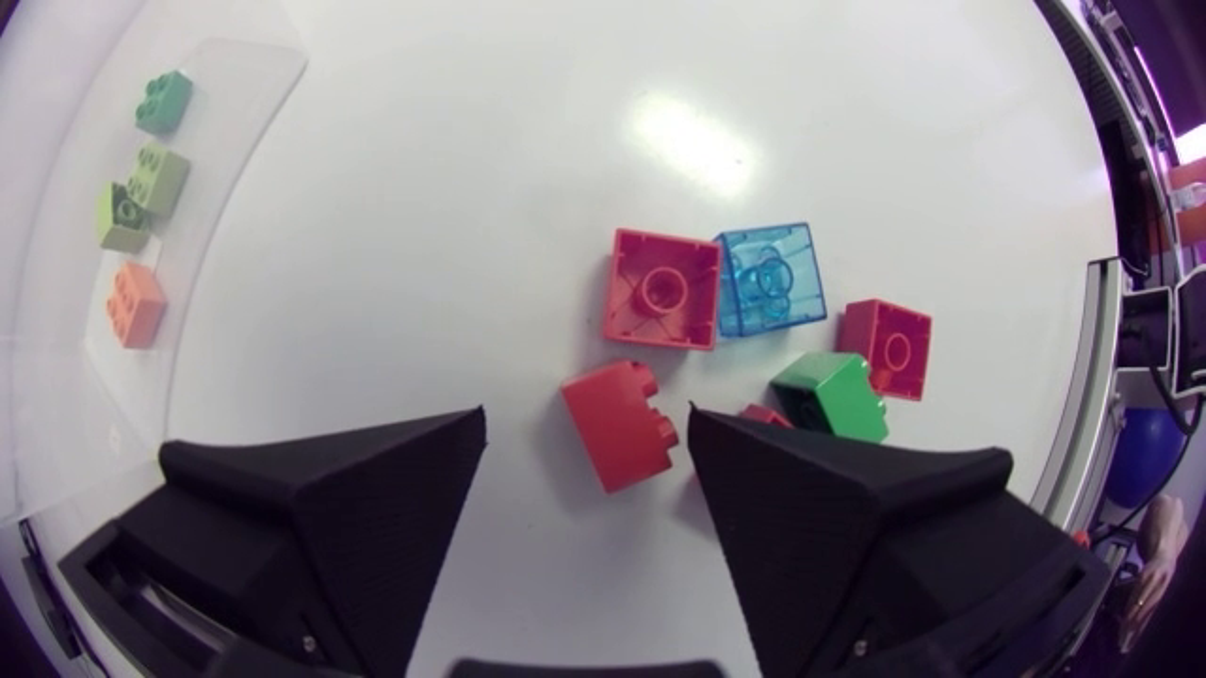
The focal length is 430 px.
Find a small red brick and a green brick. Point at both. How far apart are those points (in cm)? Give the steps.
Small red brick: at (619, 424), depth ≈ 10.7 cm
Green brick: at (828, 394), depth ≈ 10.9 cm
Gap across the image ≈ 6.3 cm
Depth gap = 10.9 − 10.7 = 0.2 cm
Distance = √(gap across the image² + depth gap²) = √(6.3² + 0.2²) = 6.3 cm
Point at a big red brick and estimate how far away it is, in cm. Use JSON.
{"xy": [662, 289], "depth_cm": 12.5}
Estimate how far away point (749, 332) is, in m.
0.119
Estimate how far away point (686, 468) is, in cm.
13.6
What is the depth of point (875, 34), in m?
0.154
